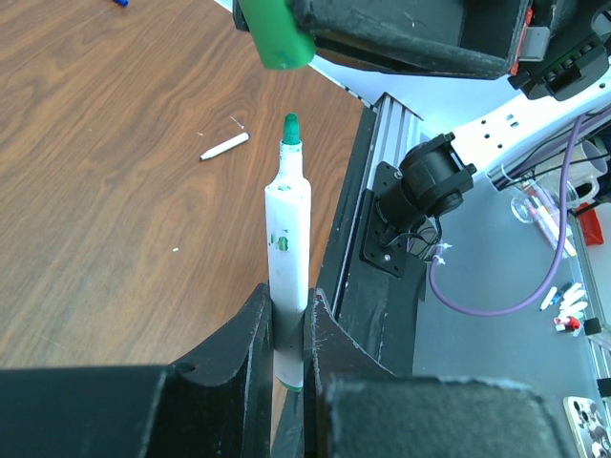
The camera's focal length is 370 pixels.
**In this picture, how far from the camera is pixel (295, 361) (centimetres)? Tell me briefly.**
The camera sees pixel (295, 361) at a depth of 12.9 centimetres.

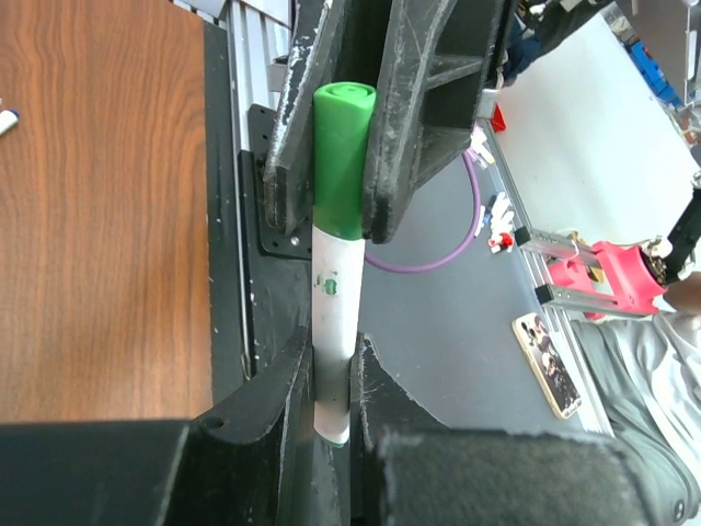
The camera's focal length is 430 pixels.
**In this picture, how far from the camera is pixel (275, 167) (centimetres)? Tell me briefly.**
The camera sees pixel (275, 167) at a depth of 7.8 centimetres.

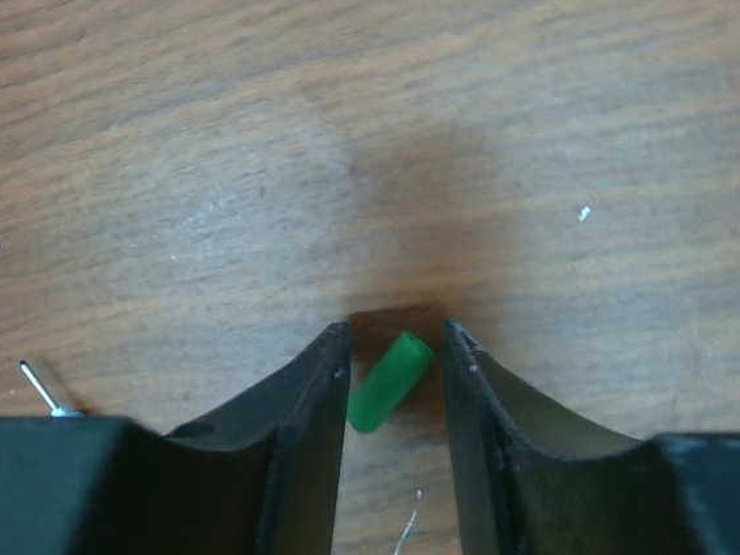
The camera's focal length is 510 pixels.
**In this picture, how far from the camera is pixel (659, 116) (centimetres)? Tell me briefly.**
The camera sees pixel (659, 116) at a depth of 13.3 centimetres.

